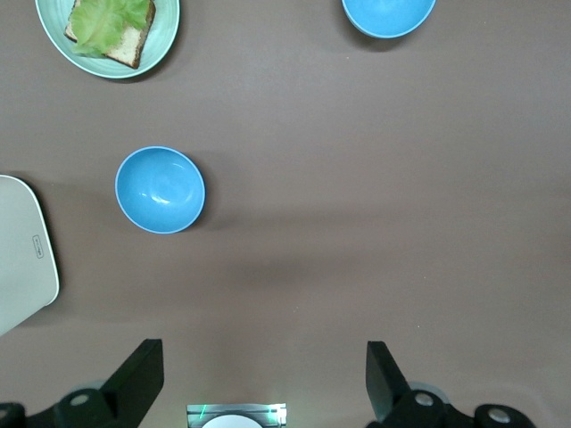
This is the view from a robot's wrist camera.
The estimated depth of the blue bowl at <159, 185> from the camera is 558 millimetres.
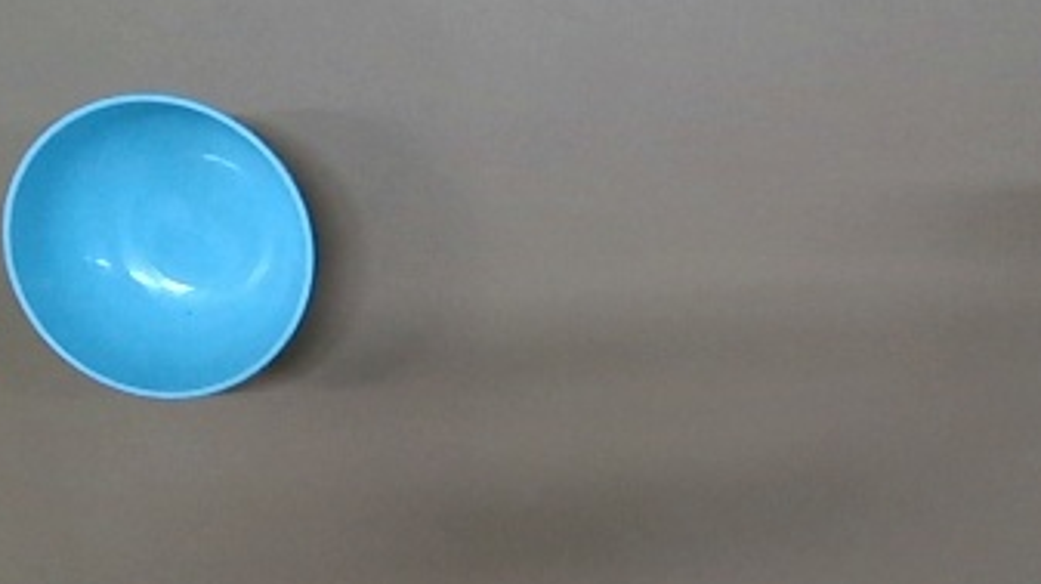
The estimated depth of the blue bowl at <155, 233> from the camera is 558 millimetres.
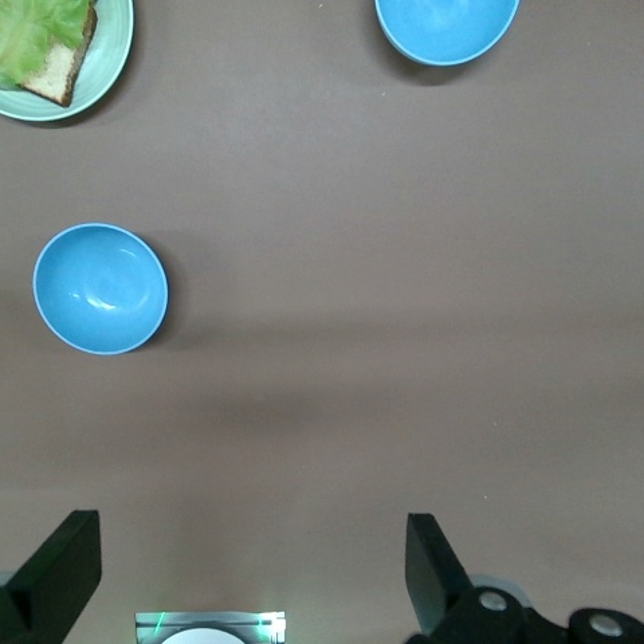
The estimated depth of the blue bowl at <101, 285> from the camera is 560 millimetres.
